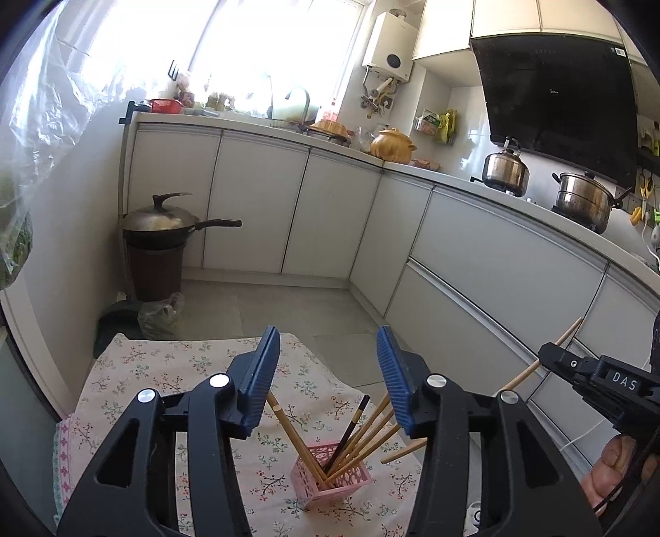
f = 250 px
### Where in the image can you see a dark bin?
(157, 272)

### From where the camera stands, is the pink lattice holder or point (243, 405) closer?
point (243, 405)

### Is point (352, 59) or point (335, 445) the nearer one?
point (335, 445)

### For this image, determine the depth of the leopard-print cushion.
No leopard-print cushion in view, so I can't say.

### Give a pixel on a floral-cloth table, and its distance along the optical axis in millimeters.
(164, 371), 384 millimeters

